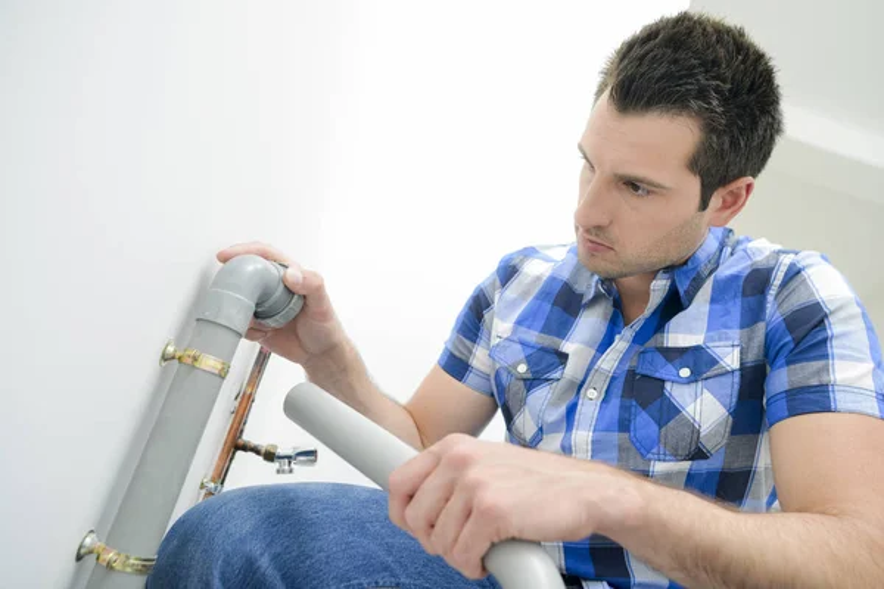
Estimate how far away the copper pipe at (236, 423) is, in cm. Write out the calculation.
Edges: (267, 350), (207, 497)
Physical size ≈ 21.1 cm
Size in the image = √((267 − 207)² + (497 − 350)²) = 159 px
Focal length ≈ 820 px
Distance = focal length × physical size / size in the image = 820 × 21.1 / 159 = 108.8 cm
